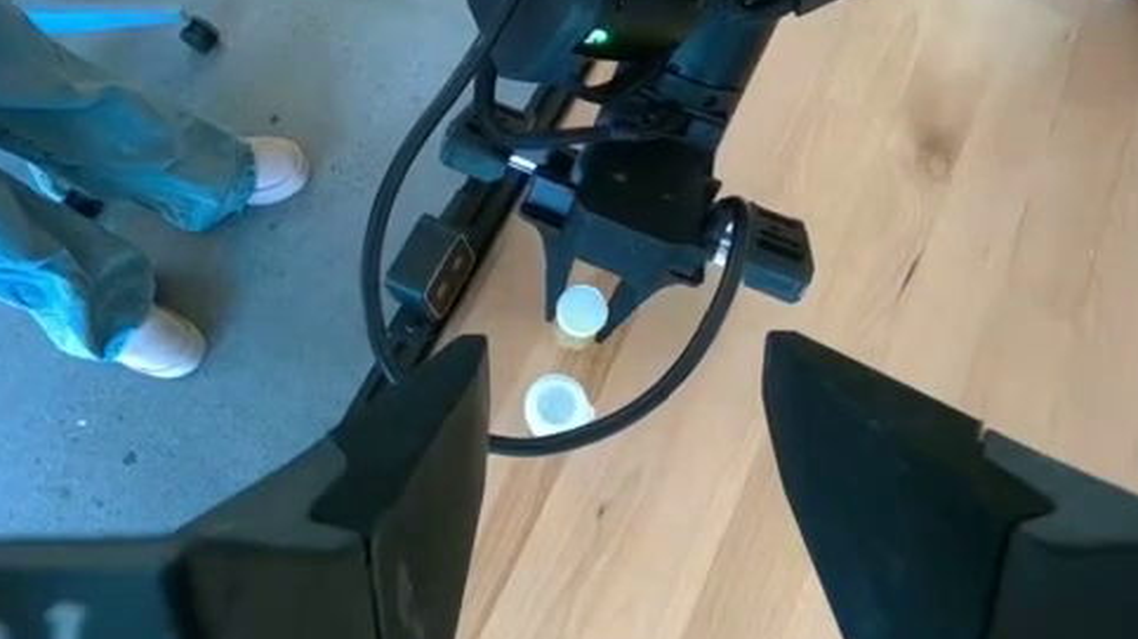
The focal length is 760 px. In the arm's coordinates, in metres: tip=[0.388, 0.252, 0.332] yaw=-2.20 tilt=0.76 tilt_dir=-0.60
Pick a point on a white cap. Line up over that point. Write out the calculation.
White cap: at (559, 409)
Going straight down, the gripper lands at: (588, 500)
Error right in the image ≈ -0.014 m
Error up in the image ≈ 0.040 m
Image right, in the arm's axes = (cos(yaw), sin(yaw)) = (cos(-2.20), sin(-2.20)) = (-0.589, -0.808)
Image up, in the arm's axes = (-sin(yaw), cos(yaw)) = (0.808, -0.589)
Move = error right × image right + error up × image up = -0.014 × (-0.589, -0.808) + 0.040 × (0.808, -0.589) = (0.041, -0.012) m
Goal = tip + move = (0.388, 0.252) + (0.041, -0.012) = (0.429, 0.240) m
Distance to move = √(0.041² + (-0.012)²) = 0.043 m
Already lined up (within 0.02 m)? 0.043 ≥ 0.02, so no
